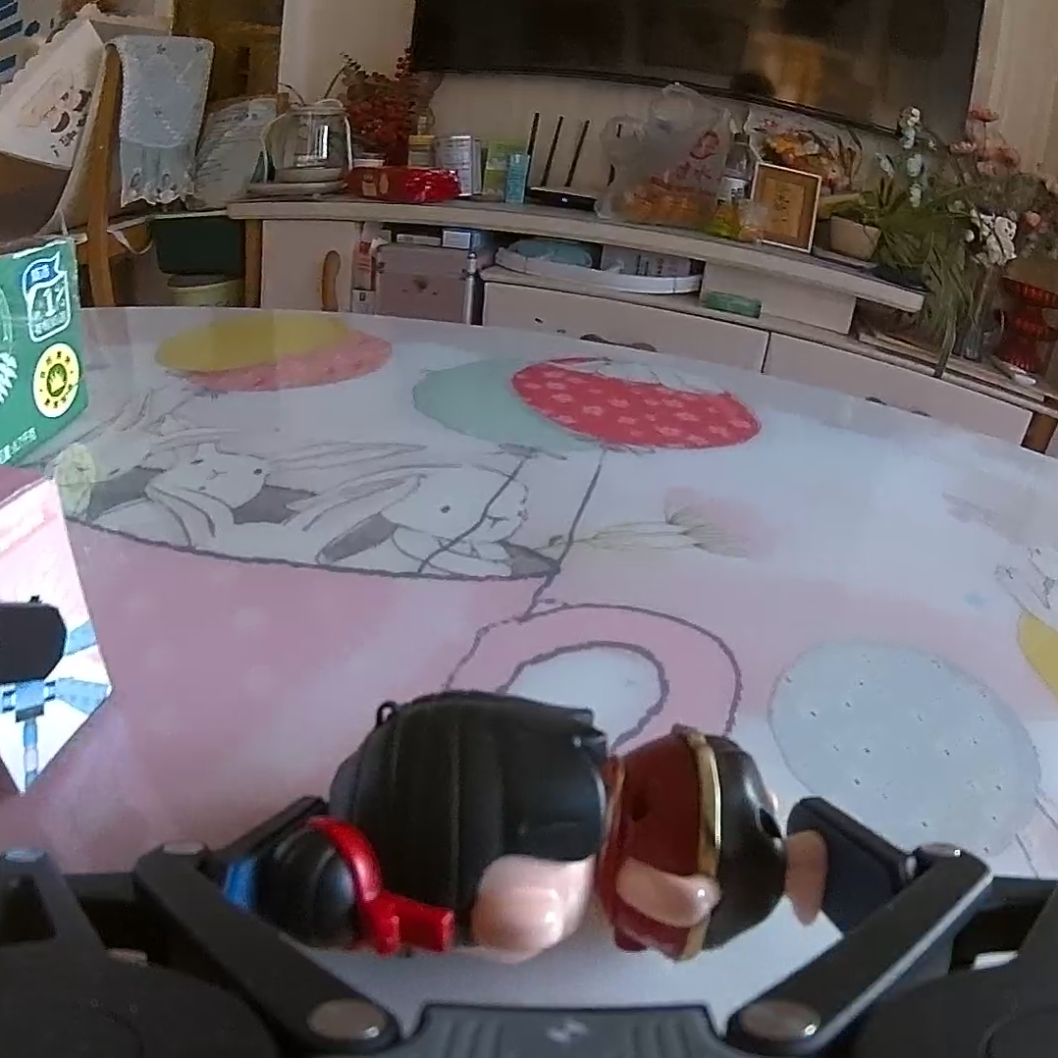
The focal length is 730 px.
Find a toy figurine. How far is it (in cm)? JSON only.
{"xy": [479, 820], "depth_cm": 10.0}
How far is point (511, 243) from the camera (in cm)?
128.9
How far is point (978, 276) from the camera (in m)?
1.114
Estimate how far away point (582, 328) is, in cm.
126.9
